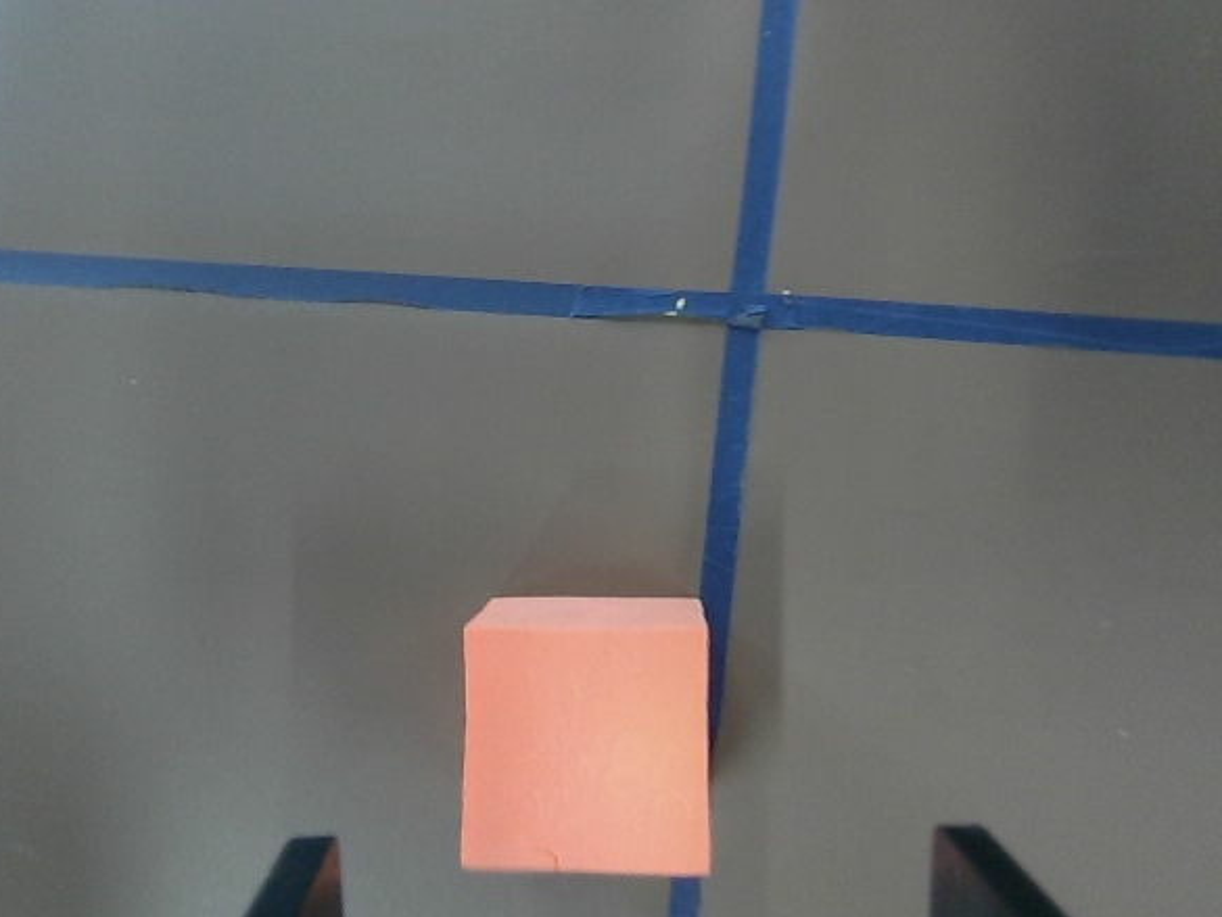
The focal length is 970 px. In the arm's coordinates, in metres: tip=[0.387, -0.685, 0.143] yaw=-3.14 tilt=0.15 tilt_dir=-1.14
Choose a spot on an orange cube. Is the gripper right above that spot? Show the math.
Orange cube: at (583, 688)
Where the gripper would land: (630, 757)
Offset right in the image ≈ -0.010 m
Offset up in the image ≈ 0.016 m
Image right, in the arm's axes = (cos(yaw), sin(yaw)) = (cos(-3.14), sin(-3.14)) = (-1.000, -0.002)
Image up, in the arm's axes = (-sin(yaw), cos(yaw)) = (0.002, -1.000)
Move = offset right × image right + offset up × image up = -0.010 × (-1.000, -0.002) + 0.016 × (0.002, -1.000) = (0.010, -0.016) m
Target = tip + move = (0.387, -0.685) + (0.010, -0.016) = (0.397, -0.701) m
Length of the move = √(0.010² + (-0.016)²) = 0.019 m
Lined up (within 0.02 m)? 0.019 < 0.02, so yes
